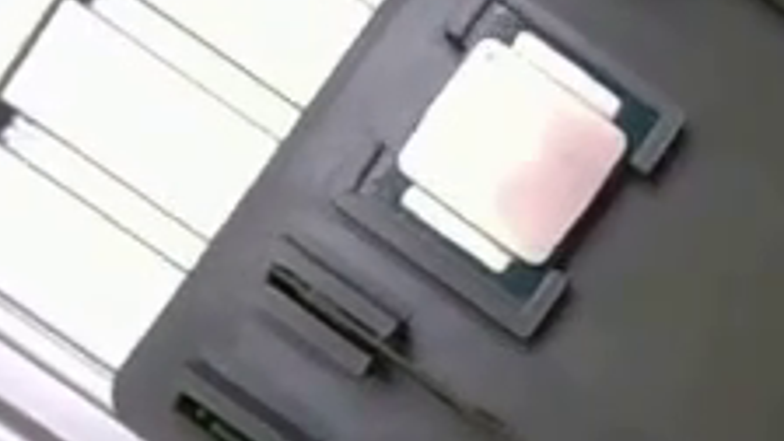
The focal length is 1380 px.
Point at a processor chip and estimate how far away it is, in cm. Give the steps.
Location: (512, 148)
Opposite edges: (439, 98), (592, 203)
Apparent span = sqrt((592 - 439)^2 + (203 - 98)^2) = 186 px
True span: about 4.2 cm
Depth = focal length * true span / apparent span = 1380 * 4.2 / 186 = 31.2 cm
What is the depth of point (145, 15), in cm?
33.9
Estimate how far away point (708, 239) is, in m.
0.328
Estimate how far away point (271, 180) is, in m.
0.331
